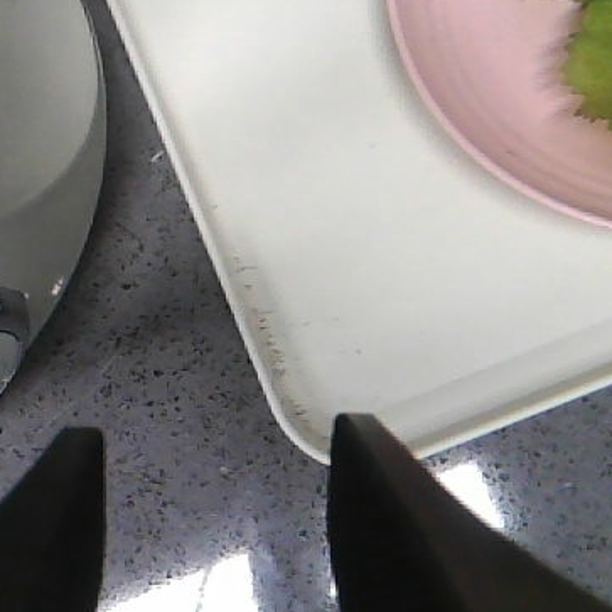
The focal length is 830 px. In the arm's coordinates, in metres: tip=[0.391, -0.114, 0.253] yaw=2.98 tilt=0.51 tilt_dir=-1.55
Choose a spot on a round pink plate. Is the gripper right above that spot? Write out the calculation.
Round pink plate: at (479, 41)
Where the gripper would land: (249, 411)
Offset right in the image ≈ 0.085 m
Offset up in the image ≈ 0.136 m
Image right, in the arm's axes = (cos(yaw), sin(yaw)) = (cos(2.98), sin(2.98)) = (-0.987, 0.161)
Image up, in the arm's axes = (-sin(yaw), cos(yaw)) = (-0.161, -0.987)
Move = offset right * image right + offset up * image up = 0.085 * (-0.987, 0.161) + 0.136 * (-0.161, -0.987) = (-0.106, -0.121) m
New position = tip + move = (0.391, -0.114) + (-0.106, -0.121) = (0.285, -0.235) m
Length of the move = sqrt((-0.106)^2 + (-0.121)^2) = 0.161 m
Lined up (within 0.02 m)? 0.161 >= 0.02, so no
